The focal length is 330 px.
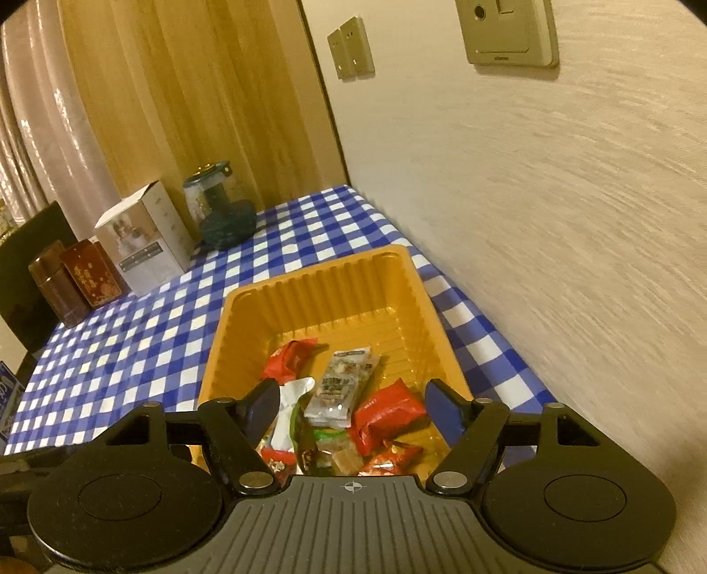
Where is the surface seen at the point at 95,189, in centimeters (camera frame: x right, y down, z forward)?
(-56.7, -25.7, 54.4)

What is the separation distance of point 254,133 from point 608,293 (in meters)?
0.686

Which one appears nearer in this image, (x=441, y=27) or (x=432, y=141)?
(x=441, y=27)

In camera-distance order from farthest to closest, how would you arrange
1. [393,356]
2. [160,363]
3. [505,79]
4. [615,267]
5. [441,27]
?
[160,363]
[393,356]
[441,27]
[505,79]
[615,267]

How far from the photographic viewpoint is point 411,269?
0.321m

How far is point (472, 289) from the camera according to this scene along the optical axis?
1.142 feet

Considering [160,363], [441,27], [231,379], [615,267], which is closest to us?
[615,267]

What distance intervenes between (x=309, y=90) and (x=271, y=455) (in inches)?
26.62

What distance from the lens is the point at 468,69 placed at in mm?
193

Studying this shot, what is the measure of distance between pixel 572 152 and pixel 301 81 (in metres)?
0.623

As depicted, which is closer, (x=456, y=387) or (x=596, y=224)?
(x=596, y=224)

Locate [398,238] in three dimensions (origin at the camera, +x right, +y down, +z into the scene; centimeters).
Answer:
(7.4, -10.0, 49.1)

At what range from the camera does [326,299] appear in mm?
379

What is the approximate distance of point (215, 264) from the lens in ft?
1.953

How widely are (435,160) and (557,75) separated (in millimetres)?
197

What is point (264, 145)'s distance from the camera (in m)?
0.641

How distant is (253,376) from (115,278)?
1.698 ft

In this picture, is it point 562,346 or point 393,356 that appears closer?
point 562,346

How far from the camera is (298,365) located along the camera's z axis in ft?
1.086

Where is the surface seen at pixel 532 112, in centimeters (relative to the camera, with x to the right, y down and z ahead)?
(11.5, -12.0, 15.8)

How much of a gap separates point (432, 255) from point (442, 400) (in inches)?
13.49

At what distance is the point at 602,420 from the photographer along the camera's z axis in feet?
0.599

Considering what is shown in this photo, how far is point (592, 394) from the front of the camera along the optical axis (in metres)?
0.190
